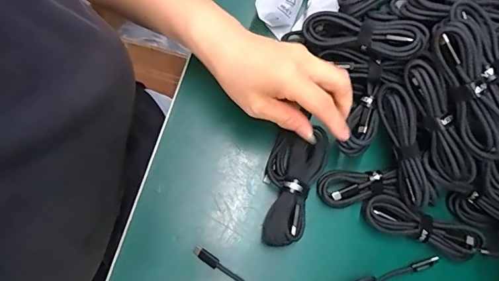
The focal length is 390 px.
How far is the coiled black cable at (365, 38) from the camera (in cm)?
36.4
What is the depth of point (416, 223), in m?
0.361
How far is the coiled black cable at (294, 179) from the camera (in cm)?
36.1
